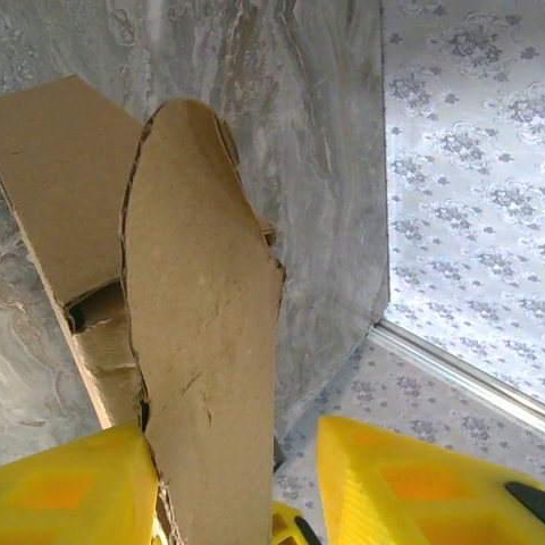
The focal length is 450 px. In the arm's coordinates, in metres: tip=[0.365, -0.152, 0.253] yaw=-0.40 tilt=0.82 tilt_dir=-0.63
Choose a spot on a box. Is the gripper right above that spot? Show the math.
Box: pixel (147, 241)
Going straight down, the gripper lands at: (190, 402)
Offset right in the picture ≈ -0.002 m
Offset up in the picture ≈ 0.041 m
Picture right, in the arm's axes = (cos(yaw), sin(yaw)) = (cos(-0.40), sin(-0.40)) = (0.921, -0.389)
Picture up, in the arm's axes = (-sin(yaw), cos(yaw)) = (0.389, 0.921)
Move = offset right · picture right + offset up · picture up = -0.002 · (0.921, -0.389) + 0.041 · (0.389, 0.921) = (0.014, 0.039) m
Goal = tip + move = (0.365, -0.152) + (0.014, 0.039) = (0.379, -0.113) m
Distance to move = √(0.014² + 0.039²) = 0.041 m
Lined up (within 0.02 m)? 0.041 ≥ 0.02, so no
